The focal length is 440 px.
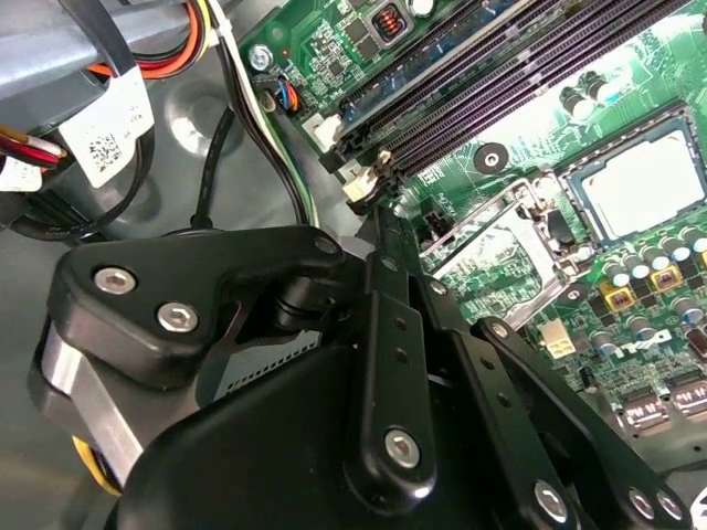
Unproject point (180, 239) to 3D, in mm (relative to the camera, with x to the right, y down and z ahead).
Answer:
(-36, -5, 90)

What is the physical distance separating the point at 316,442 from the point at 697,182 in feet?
0.531

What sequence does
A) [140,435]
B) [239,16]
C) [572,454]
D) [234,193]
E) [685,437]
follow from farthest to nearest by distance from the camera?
[685,437], [234,193], [239,16], [572,454], [140,435]

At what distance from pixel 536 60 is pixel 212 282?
11.6cm

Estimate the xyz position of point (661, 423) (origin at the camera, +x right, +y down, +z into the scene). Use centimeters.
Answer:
(15.7, 8.2, 22.0)

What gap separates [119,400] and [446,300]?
8.5 centimetres

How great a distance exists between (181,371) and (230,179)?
12.2cm

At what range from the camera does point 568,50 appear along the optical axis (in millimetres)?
131

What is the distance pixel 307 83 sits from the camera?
0.146 m

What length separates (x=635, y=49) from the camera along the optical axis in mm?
134

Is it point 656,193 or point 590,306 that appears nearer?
point 656,193

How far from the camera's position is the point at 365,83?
0.144m

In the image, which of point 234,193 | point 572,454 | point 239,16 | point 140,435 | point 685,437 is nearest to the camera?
point 140,435

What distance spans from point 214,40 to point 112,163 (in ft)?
0.207

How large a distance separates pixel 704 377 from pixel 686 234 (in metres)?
0.087

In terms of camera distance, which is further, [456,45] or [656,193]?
[656,193]

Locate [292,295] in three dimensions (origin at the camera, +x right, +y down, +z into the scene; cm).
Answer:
(-1.5, 0.8, 10.9)

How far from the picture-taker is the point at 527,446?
0.075 metres

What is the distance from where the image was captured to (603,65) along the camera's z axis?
137 millimetres

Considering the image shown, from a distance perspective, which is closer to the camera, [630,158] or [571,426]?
[571,426]

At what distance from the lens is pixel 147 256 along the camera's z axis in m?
0.081

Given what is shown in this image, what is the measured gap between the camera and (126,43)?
0.082 m

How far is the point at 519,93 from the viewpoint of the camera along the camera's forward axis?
138 mm
